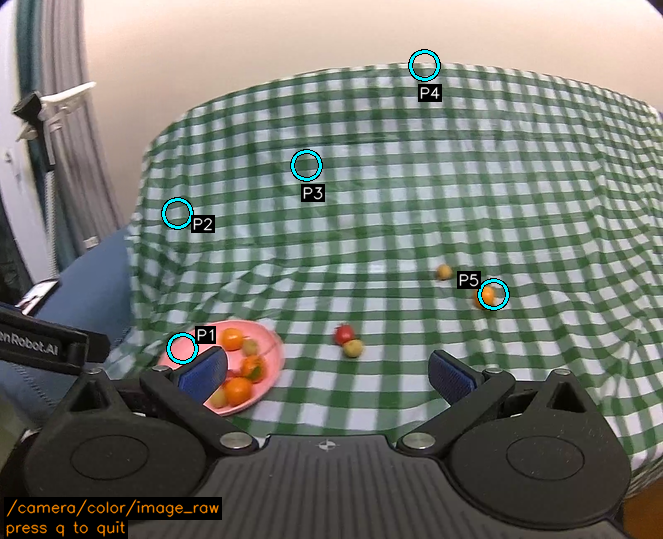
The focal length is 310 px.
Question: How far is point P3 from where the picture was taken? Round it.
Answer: about 69 cm

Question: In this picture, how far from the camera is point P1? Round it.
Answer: about 46 cm

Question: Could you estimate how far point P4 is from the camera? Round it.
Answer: about 62 cm

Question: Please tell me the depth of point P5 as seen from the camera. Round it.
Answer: about 47 cm

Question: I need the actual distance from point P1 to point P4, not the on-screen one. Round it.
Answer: about 83 cm

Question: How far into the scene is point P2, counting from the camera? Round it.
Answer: about 68 cm

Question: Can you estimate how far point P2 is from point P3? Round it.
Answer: about 33 cm

